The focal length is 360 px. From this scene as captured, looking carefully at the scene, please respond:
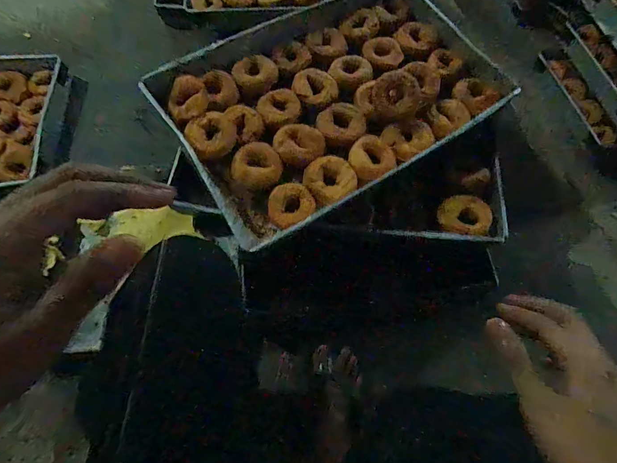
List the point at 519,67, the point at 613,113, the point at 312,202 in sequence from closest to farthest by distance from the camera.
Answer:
the point at 312,202 < the point at 613,113 < the point at 519,67

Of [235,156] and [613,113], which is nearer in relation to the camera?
[235,156]

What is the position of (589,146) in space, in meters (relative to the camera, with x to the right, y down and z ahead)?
(0.802, -0.246, 0.968)

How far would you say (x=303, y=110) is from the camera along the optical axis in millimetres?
689

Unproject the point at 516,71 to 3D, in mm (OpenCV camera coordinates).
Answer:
(675, -523, 1101)

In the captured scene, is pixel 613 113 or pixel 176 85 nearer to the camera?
pixel 176 85

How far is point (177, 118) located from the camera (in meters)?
0.638

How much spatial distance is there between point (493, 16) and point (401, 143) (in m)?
0.820

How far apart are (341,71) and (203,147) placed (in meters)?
0.317

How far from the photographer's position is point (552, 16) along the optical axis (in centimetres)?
97.5

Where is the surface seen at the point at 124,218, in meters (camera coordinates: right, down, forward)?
(-0.413, -0.033, 0.830)

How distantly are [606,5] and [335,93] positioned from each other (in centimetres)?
80.5

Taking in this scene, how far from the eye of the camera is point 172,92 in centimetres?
64.8

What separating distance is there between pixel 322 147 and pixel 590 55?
2.858 ft

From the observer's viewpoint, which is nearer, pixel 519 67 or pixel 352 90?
pixel 352 90

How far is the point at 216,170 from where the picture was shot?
0.633 metres

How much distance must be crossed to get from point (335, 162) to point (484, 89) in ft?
1.151

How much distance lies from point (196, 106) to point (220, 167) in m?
0.128

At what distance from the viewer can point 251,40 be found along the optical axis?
71.0 cm

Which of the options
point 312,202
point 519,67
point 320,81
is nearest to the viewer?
point 312,202

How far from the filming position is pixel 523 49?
107.0cm

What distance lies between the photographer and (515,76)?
1101 millimetres

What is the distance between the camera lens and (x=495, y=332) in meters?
0.273
